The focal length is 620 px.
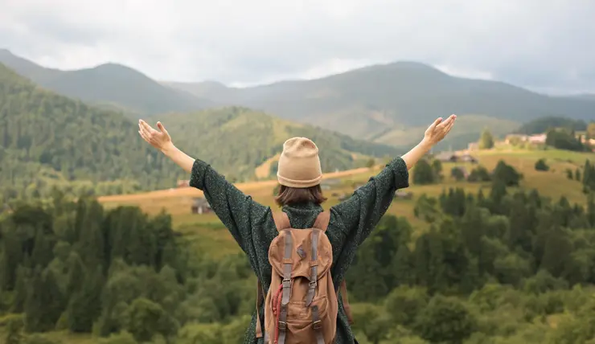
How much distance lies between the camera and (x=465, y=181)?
7869 centimetres

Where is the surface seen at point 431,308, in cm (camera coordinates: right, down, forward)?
(737, 751, 3412)

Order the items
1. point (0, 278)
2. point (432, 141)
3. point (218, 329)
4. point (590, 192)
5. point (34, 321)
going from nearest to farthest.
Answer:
point (432, 141) → point (218, 329) → point (34, 321) → point (0, 278) → point (590, 192)

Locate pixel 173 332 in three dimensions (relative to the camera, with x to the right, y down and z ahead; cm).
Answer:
(-727, 939, 3628)

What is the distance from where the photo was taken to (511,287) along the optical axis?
4653 centimetres

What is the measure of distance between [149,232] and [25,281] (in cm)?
1242

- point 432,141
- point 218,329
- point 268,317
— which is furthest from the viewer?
point 218,329

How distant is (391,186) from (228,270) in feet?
152

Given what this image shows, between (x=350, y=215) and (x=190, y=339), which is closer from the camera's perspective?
(x=350, y=215)

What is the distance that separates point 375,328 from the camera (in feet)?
105

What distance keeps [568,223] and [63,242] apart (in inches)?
2012

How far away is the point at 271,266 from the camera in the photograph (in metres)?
2.72

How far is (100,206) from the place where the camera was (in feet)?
204

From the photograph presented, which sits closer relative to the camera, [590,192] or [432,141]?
[432,141]

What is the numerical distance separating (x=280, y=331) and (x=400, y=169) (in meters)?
0.93

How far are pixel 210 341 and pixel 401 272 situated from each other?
2467cm

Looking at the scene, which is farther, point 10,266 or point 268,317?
point 10,266

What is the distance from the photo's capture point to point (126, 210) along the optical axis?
60.1m

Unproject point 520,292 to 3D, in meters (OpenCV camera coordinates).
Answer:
(16.05, 8.70, 44.56)

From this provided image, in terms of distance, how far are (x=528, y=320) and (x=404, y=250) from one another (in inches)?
583

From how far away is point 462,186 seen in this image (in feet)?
250

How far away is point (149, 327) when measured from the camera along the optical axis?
1432 inches

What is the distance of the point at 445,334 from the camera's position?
33.2m
